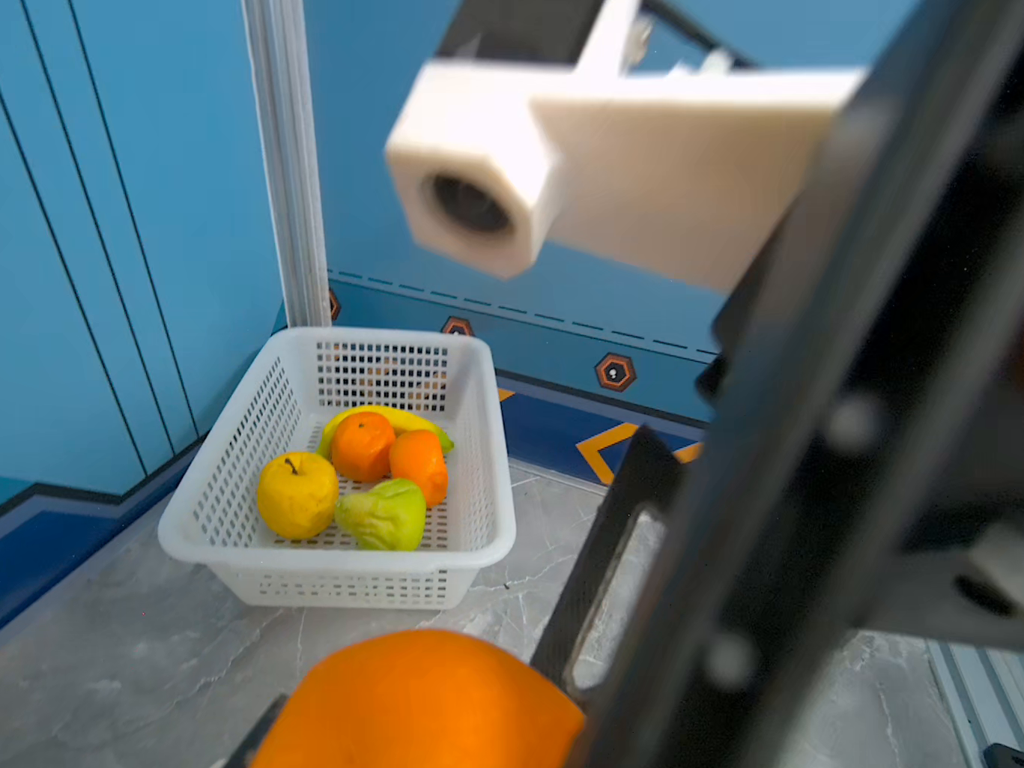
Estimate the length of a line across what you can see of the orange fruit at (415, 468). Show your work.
Actual span: about 5.8 cm
Endpoints: (389, 468), (446, 468)
Span in the image = 446 - 389 = 57 px
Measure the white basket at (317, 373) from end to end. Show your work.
Actual span: about 26.7 cm
Endpoints: (190, 464), (507, 471)
Span in the image = sqrt((507 - 190)^2 + (471 - 464)^2) = 317 px
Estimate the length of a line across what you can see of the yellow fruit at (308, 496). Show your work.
Actual span: about 7.1 cm
Endpoints: (257, 496), (337, 496)
Span in the image = 337 - 257 = 80 px
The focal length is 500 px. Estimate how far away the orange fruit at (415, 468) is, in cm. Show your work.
Distance from the camera = focal length * actual span / span in the image = 500 * 5.8 / 57 = 50.9 cm
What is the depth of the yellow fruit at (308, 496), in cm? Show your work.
Distance from the camera = focal length * actual span / span in the image = 500 * 7.1 / 80 = 44.4 cm
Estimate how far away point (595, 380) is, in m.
0.594
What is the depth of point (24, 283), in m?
0.391
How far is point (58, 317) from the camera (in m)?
0.422
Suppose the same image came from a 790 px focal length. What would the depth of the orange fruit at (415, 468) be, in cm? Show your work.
Distance from the camera = focal length * actual span / span in the image = 790 * 5.8 / 57 = 80.4 cm
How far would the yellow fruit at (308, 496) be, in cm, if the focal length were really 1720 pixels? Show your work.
Distance from the camera = focal length * actual span / span in the image = 1720 * 7.1 / 80 = 152.7 cm
